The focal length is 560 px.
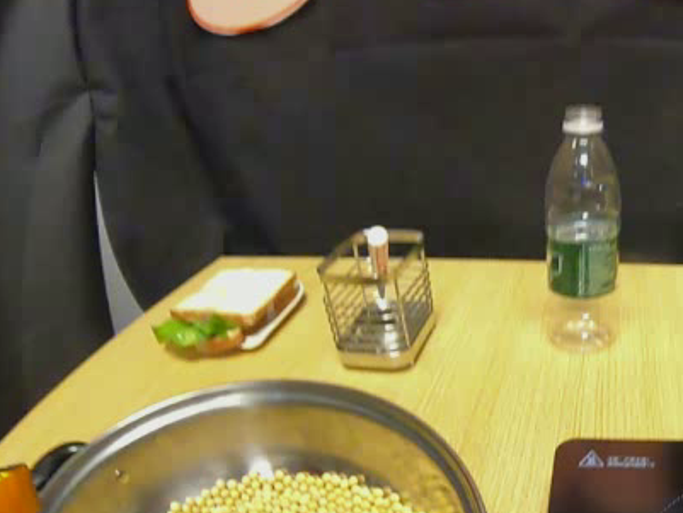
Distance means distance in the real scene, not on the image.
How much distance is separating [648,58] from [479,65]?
19.1 centimetres

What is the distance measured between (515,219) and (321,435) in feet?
1.37

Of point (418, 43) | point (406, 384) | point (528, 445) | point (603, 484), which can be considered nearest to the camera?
point (603, 484)

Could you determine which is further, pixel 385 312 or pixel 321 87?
pixel 321 87

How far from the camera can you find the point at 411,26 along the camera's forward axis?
1.966 ft

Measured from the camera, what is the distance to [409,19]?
23.46 inches

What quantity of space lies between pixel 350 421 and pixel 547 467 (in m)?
0.13

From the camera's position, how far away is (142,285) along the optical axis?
103.7 centimetres

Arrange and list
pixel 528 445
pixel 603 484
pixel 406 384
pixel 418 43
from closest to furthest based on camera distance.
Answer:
pixel 603 484, pixel 528 445, pixel 406 384, pixel 418 43

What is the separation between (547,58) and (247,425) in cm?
50.8

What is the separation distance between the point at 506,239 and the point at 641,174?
193mm

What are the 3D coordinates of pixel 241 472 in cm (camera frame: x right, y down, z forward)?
(-8.5, 16.5, 36.3)

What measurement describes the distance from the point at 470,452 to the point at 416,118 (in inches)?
17.77

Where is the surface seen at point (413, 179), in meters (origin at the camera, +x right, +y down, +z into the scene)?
(0.087, -0.109, 0.682)

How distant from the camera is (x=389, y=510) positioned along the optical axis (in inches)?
11.81

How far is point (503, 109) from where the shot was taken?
59.4cm

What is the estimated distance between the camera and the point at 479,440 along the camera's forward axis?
36.0cm

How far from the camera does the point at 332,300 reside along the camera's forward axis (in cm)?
48.5

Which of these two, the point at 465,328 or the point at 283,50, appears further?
the point at 283,50

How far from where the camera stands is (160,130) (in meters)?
0.85

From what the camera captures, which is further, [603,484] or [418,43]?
[418,43]

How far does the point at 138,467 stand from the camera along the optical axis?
348 millimetres

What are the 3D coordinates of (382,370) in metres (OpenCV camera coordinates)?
(0.034, 0.114, 0.480)
